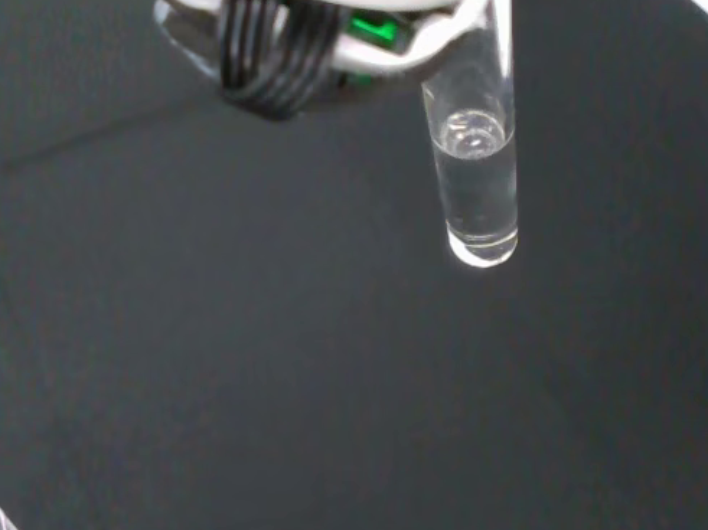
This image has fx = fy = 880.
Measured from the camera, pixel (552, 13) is 24.1 inches away.
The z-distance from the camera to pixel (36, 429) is 16.4 inches.
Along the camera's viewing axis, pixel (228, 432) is 16.7 inches out.
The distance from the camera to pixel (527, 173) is 20.9 inches.
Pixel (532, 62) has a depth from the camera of 23.0 inches.
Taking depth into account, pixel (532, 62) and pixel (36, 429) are 15.0 inches apart.
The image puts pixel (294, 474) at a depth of 16.3 inches.
